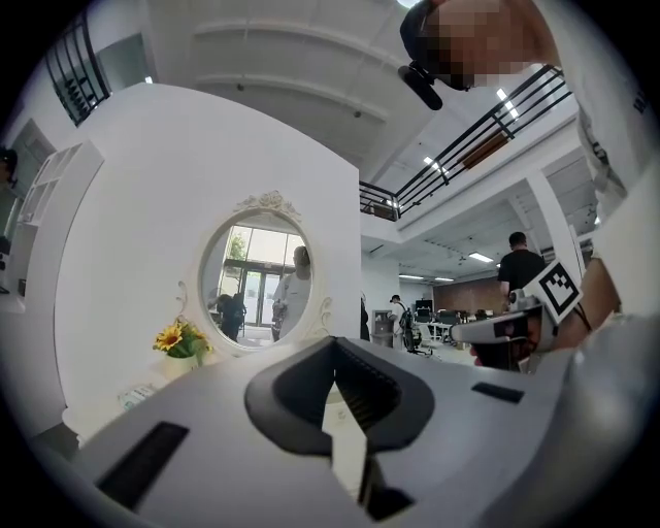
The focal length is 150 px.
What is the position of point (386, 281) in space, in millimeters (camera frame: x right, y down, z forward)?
(1450, 483, 3966)

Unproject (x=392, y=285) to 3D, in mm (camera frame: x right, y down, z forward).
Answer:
(1642, 603, 4004)

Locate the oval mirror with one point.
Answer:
[259, 271]

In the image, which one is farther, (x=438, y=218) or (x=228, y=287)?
(x=438, y=218)

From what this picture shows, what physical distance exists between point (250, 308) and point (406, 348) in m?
3.570

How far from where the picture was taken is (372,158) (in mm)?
4317

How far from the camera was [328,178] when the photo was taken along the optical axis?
0.852m

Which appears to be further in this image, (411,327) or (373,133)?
(373,133)

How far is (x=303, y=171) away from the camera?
0.795m

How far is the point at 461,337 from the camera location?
16.6 cm

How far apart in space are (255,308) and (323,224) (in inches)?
19.65

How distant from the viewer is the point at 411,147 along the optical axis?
3.883 metres

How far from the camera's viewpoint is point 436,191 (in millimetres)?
2337

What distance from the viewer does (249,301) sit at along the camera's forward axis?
1.930ft

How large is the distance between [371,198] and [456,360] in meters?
4.376

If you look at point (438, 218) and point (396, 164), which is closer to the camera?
point (438, 218)

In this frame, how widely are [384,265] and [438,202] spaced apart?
225.6 centimetres

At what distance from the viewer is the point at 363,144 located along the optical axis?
4.128 metres
